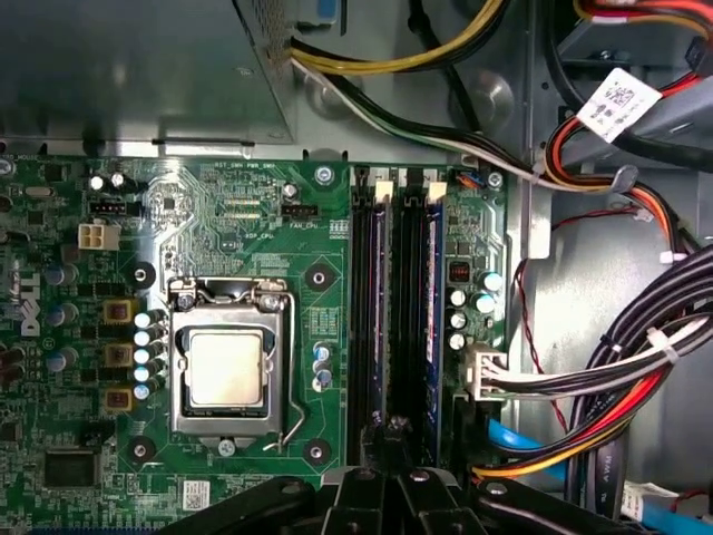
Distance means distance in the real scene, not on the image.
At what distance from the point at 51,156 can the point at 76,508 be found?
0.493 feet

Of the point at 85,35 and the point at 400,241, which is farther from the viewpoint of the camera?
the point at 400,241

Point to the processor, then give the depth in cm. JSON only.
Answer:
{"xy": [225, 369], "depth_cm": 18.2}

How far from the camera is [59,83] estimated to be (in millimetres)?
129

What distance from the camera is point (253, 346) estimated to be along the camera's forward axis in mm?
182

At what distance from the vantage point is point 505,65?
0.197 m

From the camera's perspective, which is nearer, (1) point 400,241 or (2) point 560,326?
(1) point 400,241

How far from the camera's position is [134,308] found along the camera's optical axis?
0.182 meters

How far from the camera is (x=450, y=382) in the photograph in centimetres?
18.5

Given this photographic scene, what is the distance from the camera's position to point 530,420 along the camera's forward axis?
0.676ft

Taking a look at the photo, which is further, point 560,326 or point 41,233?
point 560,326

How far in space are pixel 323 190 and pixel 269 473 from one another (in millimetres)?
124

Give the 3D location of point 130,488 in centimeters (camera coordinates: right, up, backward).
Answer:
(-9.6, -9.3, -18.8)

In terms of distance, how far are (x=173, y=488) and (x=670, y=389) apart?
237 millimetres

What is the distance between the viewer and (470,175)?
0.182 m

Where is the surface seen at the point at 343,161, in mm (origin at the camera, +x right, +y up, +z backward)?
(-5, 48, -187)

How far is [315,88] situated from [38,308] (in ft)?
0.497

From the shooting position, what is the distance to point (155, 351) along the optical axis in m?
0.183
